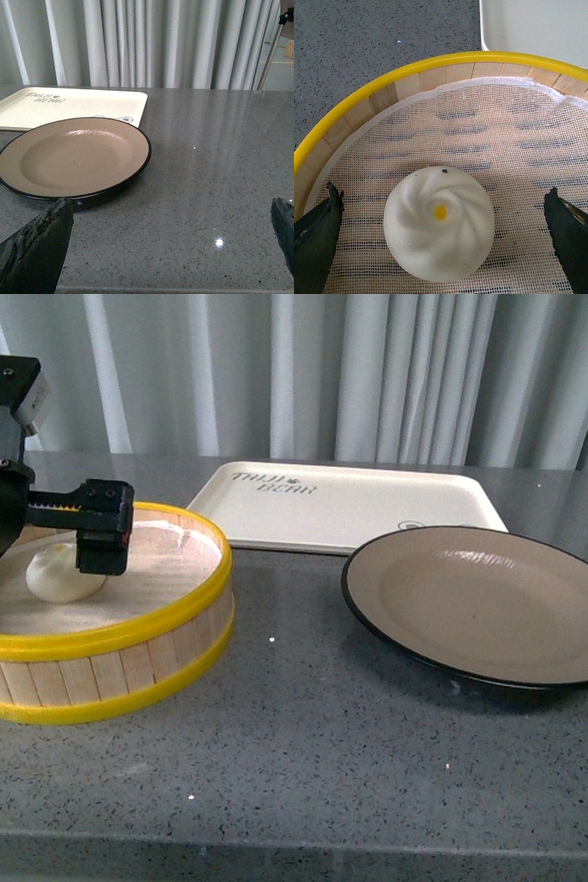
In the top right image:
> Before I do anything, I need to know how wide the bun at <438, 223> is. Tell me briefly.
The estimated width of the bun at <438, 223> is 5.3cm.
